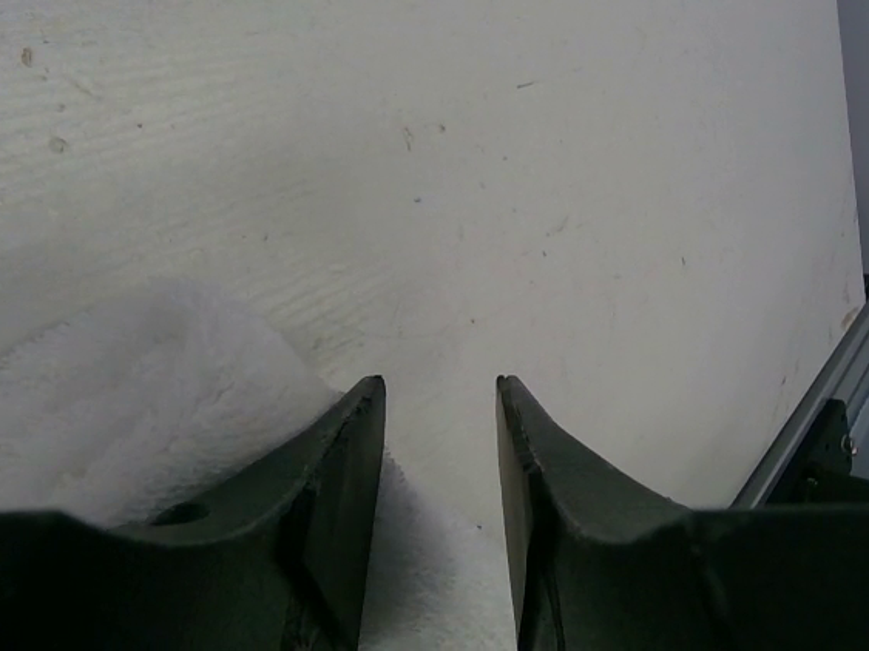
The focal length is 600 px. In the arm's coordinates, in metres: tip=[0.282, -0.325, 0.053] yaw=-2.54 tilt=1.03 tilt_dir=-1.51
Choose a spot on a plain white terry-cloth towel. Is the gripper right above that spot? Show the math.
Plain white terry-cloth towel: pixel (158, 392)
Spot straight below the gripper: (346, 363)
Offset right in the image ~ -0.057 m
Offset up in the image ~ 0.000 m
Image right, in the arm's axes = (cos(yaw), sin(yaw)) = (cos(-2.54), sin(-2.54)) = (-0.824, -0.566)
Image up, in the arm's axes = (-sin(yaw), cos(yaw)) = (0.566, -0.824)
Move = offset right * image right + offset up * image up = -0.057 * (-0.824, -0.566) + 0.000 * (0.566, -0.824) = (0.047, 0.032) m
Goal = tip + move = (0.282, -0.325) + (0.047, 0.032) = (0.329, -0.293) m
Length of the move = sqrt(0.047**2 + 0.032**2) = 0.057 m
Lined up (within 0.02 m)? 0.057 >= 0.02, so no
